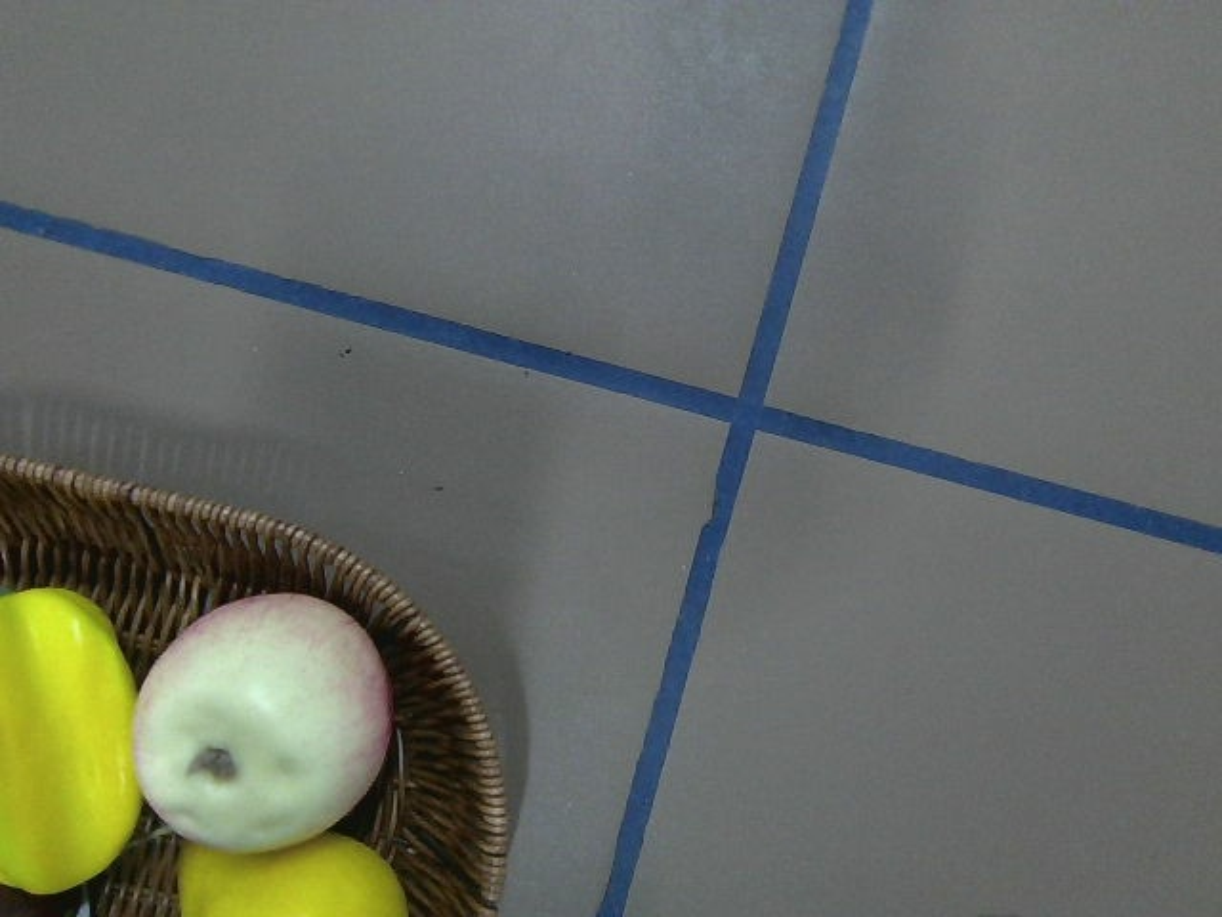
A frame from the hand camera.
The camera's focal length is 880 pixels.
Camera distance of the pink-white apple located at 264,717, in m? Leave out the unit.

0.268

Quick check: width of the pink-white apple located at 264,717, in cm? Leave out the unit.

7.7

